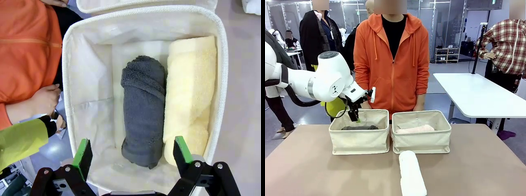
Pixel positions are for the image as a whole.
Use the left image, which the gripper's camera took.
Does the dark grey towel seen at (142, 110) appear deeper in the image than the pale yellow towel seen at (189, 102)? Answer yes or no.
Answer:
Yes.
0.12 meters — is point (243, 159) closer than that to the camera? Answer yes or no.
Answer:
No.
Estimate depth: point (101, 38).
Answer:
24.6 centimeters.
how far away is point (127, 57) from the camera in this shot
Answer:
30.2 centimeters.
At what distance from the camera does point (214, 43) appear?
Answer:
16.7 centimeters.
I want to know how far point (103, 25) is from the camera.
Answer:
19.4 centimeters.
